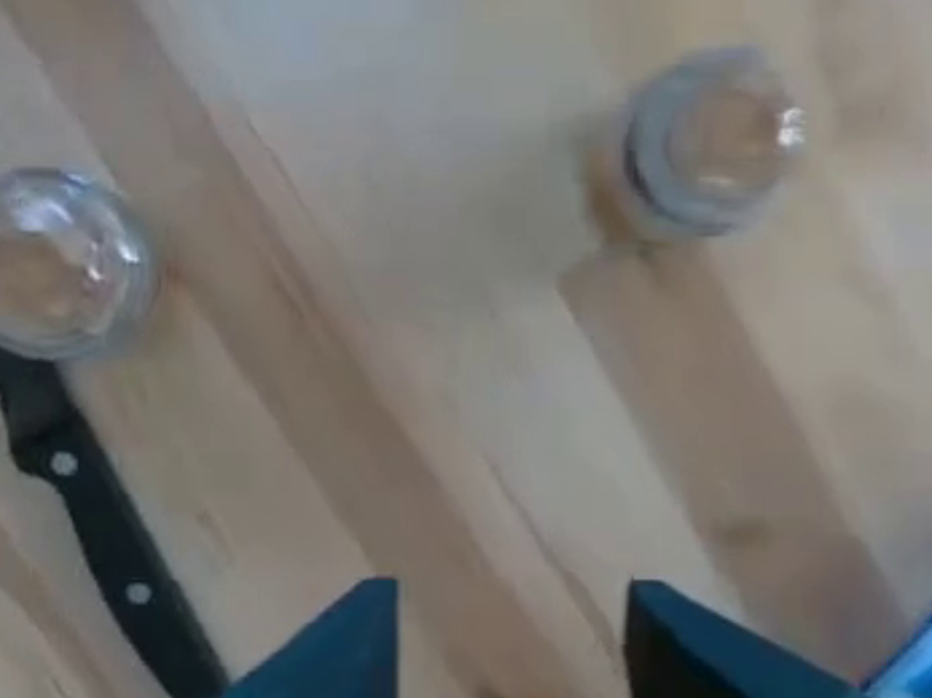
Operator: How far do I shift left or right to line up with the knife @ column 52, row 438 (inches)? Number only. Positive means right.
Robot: -4.4
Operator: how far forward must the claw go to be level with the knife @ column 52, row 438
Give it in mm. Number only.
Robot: 119
